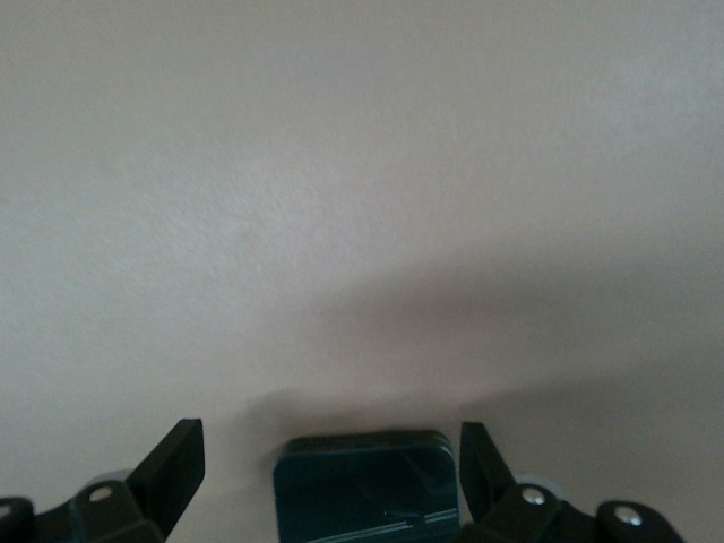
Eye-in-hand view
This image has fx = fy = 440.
- What planar nudge makes the fingers point straight at the small black rounded-corner phone?
[A] 1.8 centimetres right, then 2.6 centimetres up
[B] 1.8 centimetres right, then 2.6 centimetres down
- B
- How far ahead of the fingertips, along the gripper's axis, is the small black rounded-corner phone?
- 0.6 centimetres
